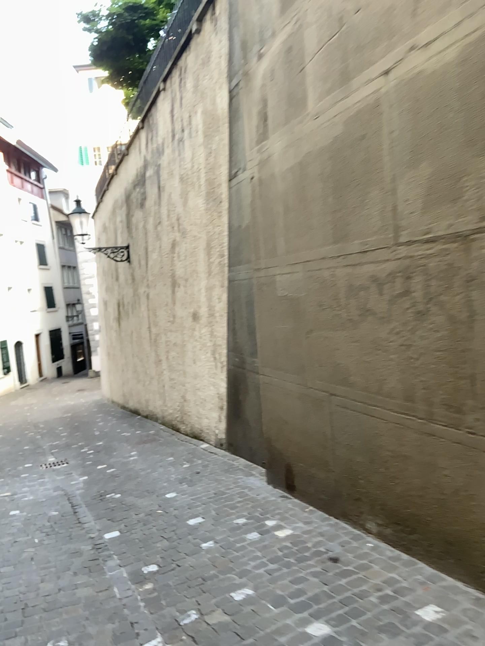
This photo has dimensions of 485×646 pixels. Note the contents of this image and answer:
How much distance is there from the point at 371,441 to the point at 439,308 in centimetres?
102

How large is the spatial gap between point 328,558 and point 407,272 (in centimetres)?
161

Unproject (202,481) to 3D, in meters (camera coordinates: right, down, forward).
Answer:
(-0.36, 1.51, 4.93)

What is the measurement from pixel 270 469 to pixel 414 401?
86.9 inches

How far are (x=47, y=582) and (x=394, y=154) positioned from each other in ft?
10.2

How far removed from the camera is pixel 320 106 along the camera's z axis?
133 inches

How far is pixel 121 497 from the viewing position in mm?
4754

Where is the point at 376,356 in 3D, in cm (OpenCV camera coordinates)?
(77, 23, 309)

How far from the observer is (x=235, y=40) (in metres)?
4.71

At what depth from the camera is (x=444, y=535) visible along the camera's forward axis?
2682mm

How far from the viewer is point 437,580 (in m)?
2.59

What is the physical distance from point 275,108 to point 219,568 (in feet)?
10.2

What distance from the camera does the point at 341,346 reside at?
343 cm

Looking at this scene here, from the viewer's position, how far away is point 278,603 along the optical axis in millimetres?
2613

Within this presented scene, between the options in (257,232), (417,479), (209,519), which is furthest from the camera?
(257,232)

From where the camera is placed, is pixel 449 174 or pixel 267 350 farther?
pixel 267 350

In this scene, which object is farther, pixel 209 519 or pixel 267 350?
pixel 267 350

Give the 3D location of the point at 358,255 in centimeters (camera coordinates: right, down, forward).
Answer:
(68, -36, 316)

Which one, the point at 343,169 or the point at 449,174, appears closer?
the point at 449,174

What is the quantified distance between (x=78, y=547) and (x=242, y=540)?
1170 millimetres

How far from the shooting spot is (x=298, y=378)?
4.02 metres

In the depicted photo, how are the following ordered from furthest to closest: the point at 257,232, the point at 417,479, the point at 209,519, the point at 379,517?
the point at 257,232 → the point at 209,519 → the point at 379,517 → the point at 417,479

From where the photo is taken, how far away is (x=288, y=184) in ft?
12.7
